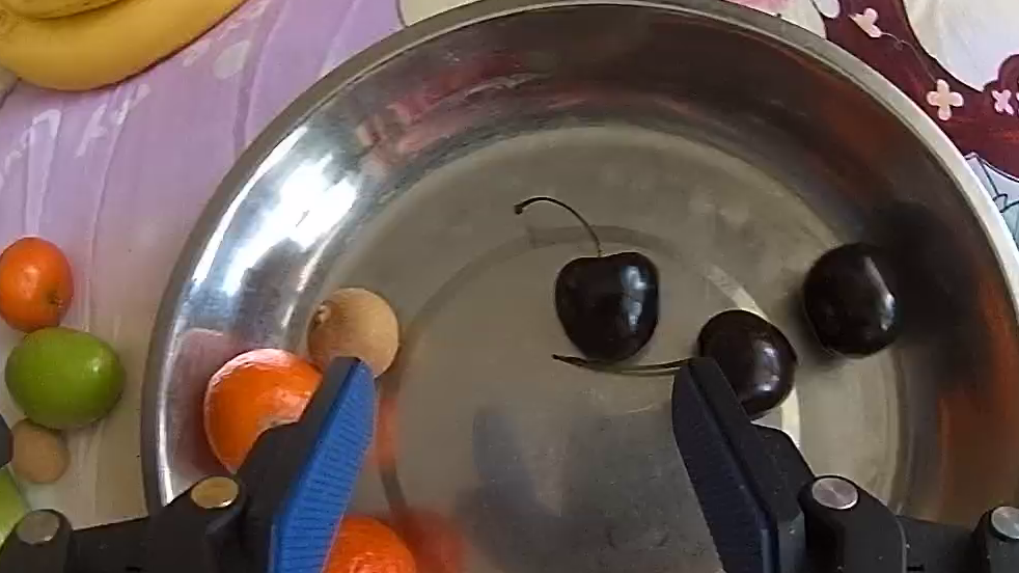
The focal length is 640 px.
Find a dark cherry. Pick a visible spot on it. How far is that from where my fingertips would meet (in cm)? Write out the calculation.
Where the fingertips would meet: at (522, 376), depth ≈ 12.9 cm
Dark cherry: at (606, 300), depth ≈ 15.0 cm
Ahead = object depth - fingertip depth = 15.0 - 12.9 = 2.1 cm
Right of the fingertips ≈ 2.0 cm
Down from the fingertips ≈ -1.3 cm
Straight-line distance = √(ahead² + right² + down²) = √(2.1² + 2.0² + (-1.3)²) = 3.2 cm
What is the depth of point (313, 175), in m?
0.18
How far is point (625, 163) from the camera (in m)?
0.18
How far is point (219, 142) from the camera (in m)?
0.21
